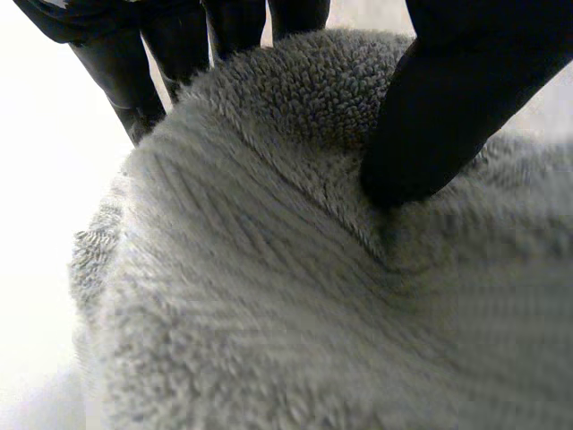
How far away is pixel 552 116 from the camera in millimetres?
438
